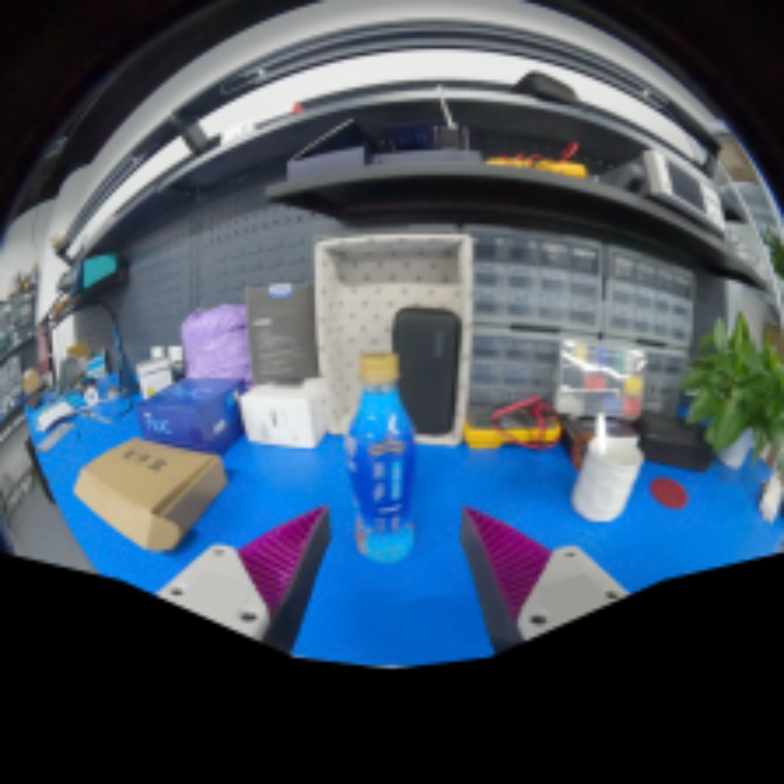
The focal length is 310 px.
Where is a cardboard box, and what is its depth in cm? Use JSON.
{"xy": [148, 491], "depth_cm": 27.2}
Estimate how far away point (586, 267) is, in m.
0.447
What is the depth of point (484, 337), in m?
0.542
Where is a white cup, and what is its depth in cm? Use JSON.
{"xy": [607, 474], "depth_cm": 28.4}
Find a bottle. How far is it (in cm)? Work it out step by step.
Pixel: (383, 474)
Edge pixels: (348, 458), (414, 458)
Apparent span = 414 - 348 = 66 px
Actual span: about 5.7 cm
Depth = focal length * actual span / apparent span = 310 * 5.7 / 66 = 26.8 cm
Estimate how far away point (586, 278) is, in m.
0.454
